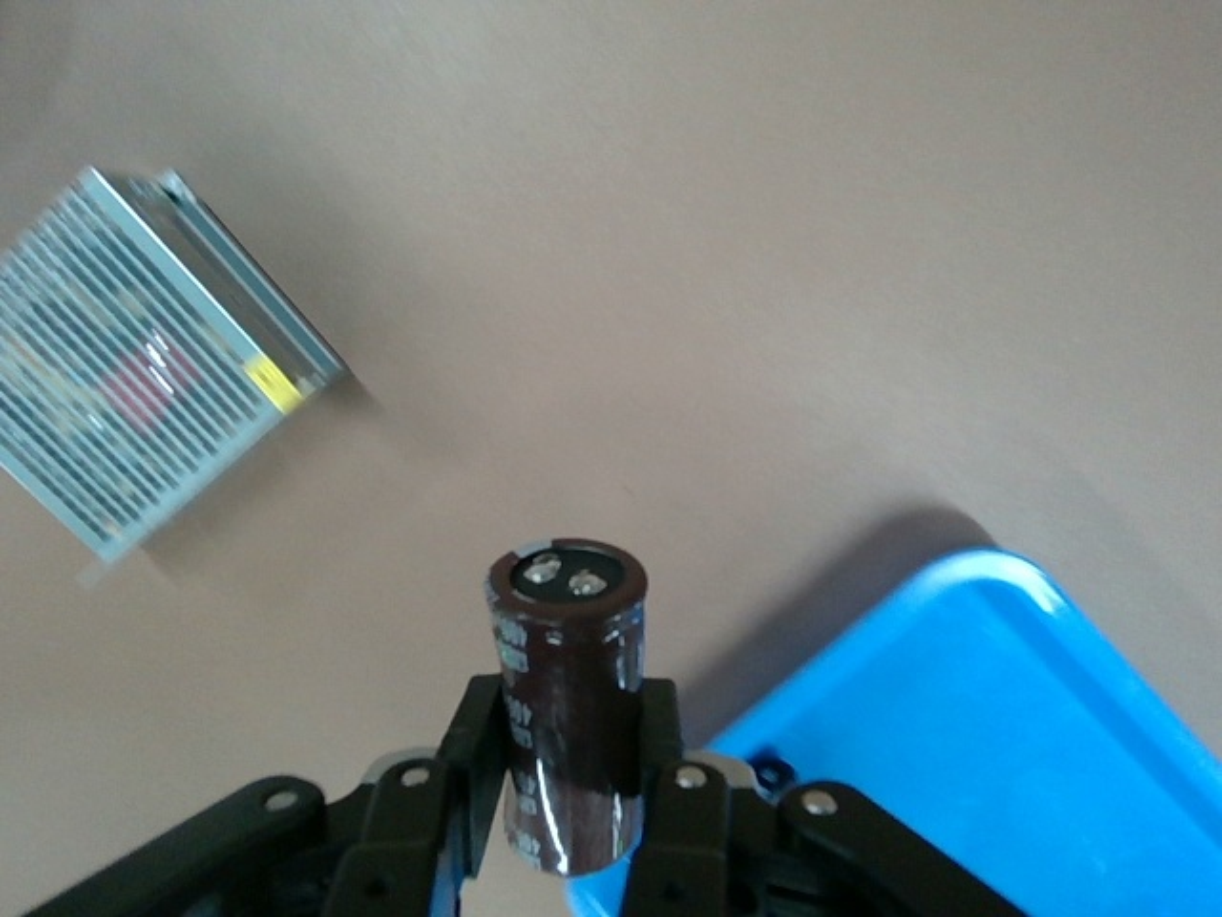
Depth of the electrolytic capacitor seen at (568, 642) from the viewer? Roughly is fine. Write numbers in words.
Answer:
thirteen centimetres
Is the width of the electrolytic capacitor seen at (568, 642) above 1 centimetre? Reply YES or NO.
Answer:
YES
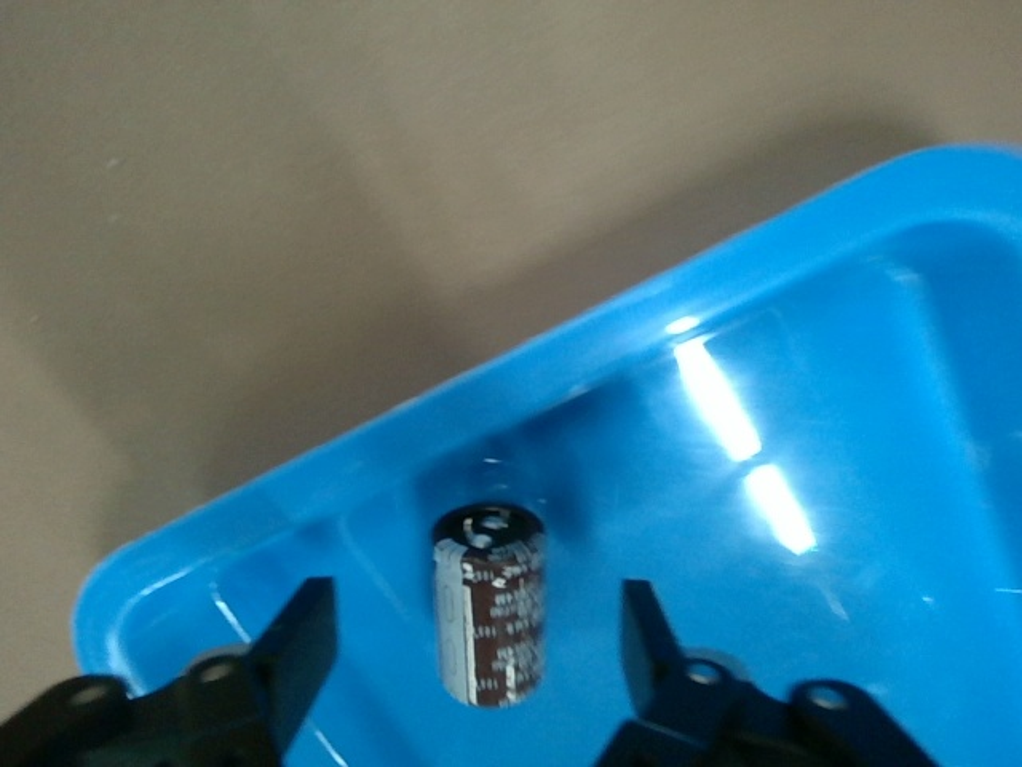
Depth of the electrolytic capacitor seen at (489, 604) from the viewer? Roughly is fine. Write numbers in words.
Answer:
sixteen centimetres
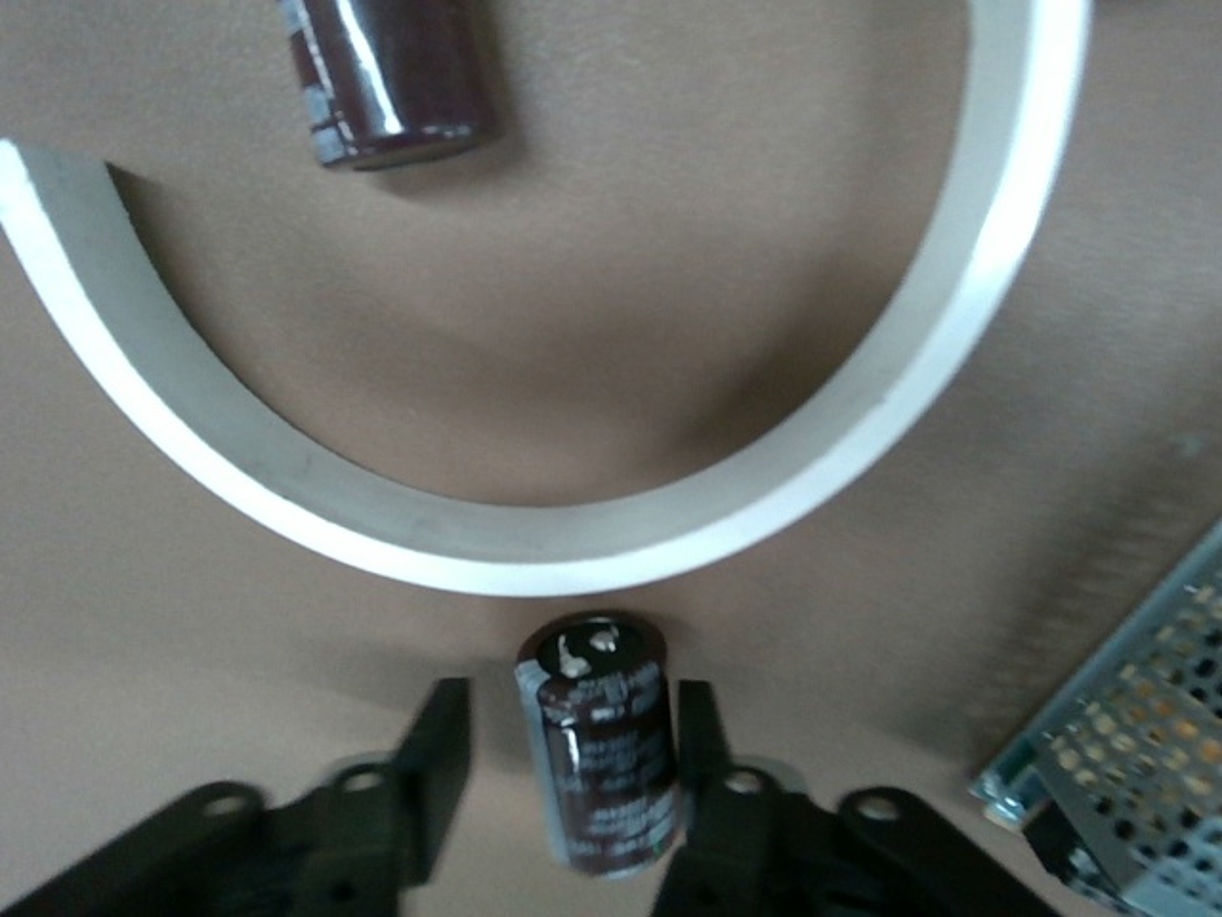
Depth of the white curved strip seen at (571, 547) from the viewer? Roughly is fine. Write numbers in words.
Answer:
fourteen centimetres
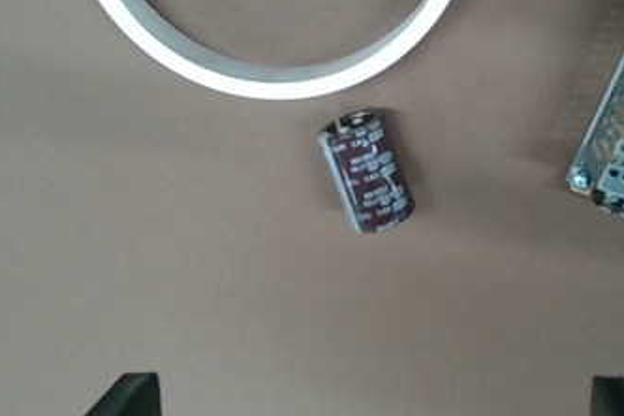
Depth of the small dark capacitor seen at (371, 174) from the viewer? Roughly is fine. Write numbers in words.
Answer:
thirty-one centimetres
